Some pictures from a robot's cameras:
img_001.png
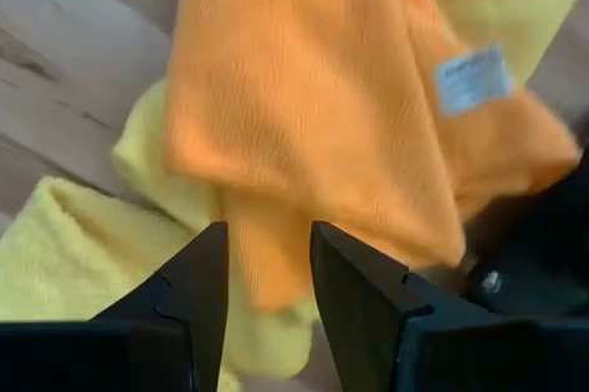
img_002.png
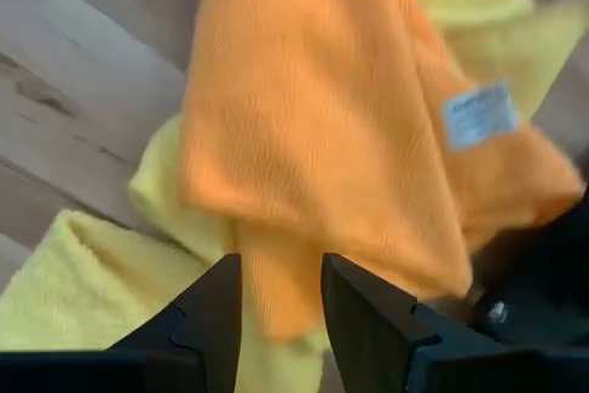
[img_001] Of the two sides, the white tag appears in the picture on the right.
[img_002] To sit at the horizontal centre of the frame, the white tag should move left.
